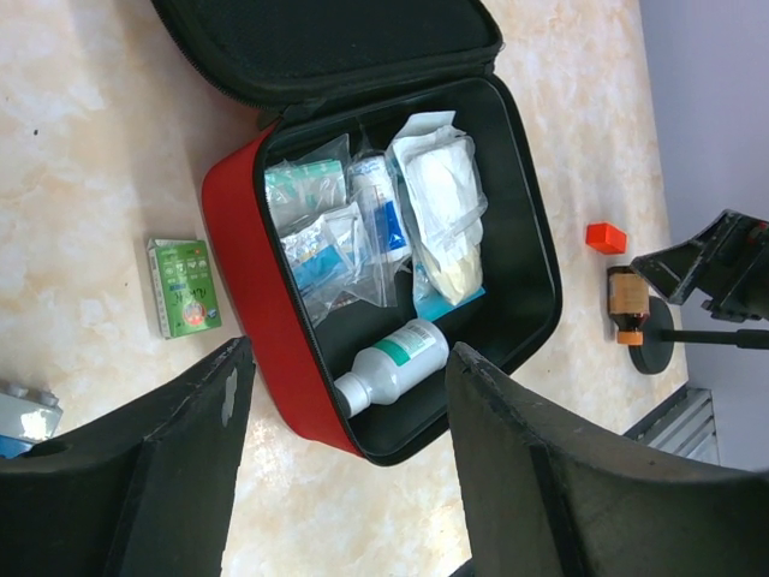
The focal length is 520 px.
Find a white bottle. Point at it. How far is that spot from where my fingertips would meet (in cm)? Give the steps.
Where the fingertips would meet: pixel (344, 356), depth ≈ 14.9 cm
White bottle: pixel (409, 355), depth ≈ 39.5 cm
Ahead = object depth - fingertip depth = 39.5 - 14.9 = 24.6 cm
Right of the fingertips ≈ 4.9 cm
Down from the fingertips ≈ 3.1 cm
Straight-line distance = √(ahead² + right² + down²) = √(24.6² + 4.9² + 3.1²) = 25.3 cm
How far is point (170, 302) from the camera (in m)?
0.322
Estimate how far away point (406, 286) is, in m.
0.453
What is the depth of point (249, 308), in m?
0.347
